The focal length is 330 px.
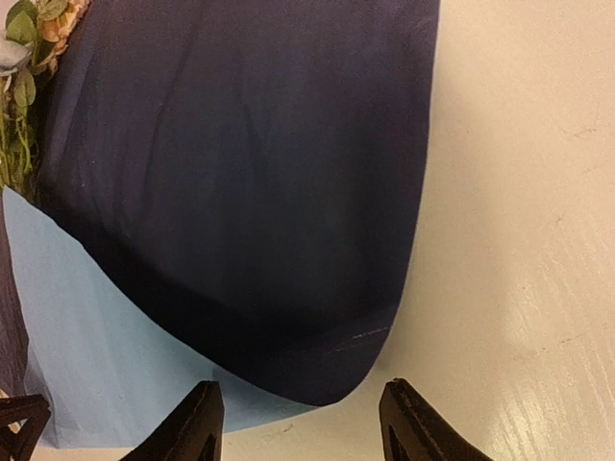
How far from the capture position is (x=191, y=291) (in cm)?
14.3

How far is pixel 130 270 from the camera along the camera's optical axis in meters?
0.164

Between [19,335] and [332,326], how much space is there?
1.202ft

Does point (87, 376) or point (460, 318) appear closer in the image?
point (460, 318)

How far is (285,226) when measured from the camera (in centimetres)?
12.3

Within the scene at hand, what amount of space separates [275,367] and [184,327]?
50 millimetres

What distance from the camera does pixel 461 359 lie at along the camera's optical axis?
0.093 metres

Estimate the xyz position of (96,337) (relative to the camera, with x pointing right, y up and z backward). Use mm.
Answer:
(-133, -70, -181)

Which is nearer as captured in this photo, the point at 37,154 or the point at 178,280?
the point at 178,280

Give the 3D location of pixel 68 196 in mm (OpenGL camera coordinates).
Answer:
(-171, 26, -203)

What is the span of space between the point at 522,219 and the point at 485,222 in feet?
0.040

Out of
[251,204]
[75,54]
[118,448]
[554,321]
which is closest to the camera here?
[554,321]

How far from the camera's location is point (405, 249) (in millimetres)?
104

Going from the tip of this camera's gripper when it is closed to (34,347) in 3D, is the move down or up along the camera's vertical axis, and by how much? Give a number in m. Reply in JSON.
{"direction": "down", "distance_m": 0.065}

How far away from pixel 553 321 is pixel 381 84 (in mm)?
100

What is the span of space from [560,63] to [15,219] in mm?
452

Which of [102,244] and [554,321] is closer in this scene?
[554,321]

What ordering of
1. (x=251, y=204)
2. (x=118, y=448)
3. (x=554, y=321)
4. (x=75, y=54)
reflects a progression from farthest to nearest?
(x=75, y=54) → (x=118, y=448) → (x=251, y=204) → (x=554, y=321)

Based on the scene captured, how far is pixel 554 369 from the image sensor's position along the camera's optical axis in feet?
0.257

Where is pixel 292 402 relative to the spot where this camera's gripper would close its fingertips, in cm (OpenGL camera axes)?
(-0.5, -1.6, -2.5)

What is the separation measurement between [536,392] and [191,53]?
21.3 centimetres

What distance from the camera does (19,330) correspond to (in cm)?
26.4

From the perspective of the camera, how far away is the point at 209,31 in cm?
14.9

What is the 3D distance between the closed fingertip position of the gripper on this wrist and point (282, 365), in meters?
0.029

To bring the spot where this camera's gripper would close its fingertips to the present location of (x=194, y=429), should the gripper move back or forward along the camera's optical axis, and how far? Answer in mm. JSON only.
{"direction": "back", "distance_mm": 23}

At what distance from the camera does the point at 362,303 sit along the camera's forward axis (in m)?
0.109

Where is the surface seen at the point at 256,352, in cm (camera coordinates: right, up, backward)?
(-1.8, -4.9, -12.7)
